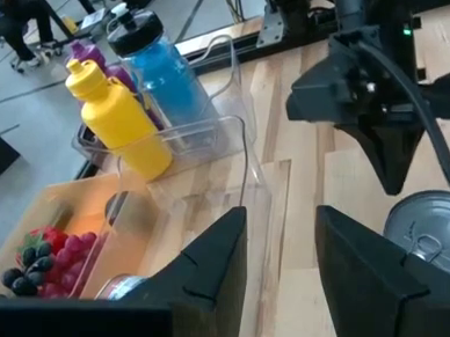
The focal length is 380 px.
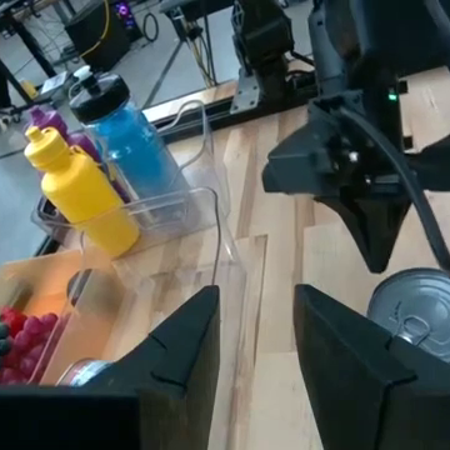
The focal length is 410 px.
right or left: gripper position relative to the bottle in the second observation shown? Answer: right
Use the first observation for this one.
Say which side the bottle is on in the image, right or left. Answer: left
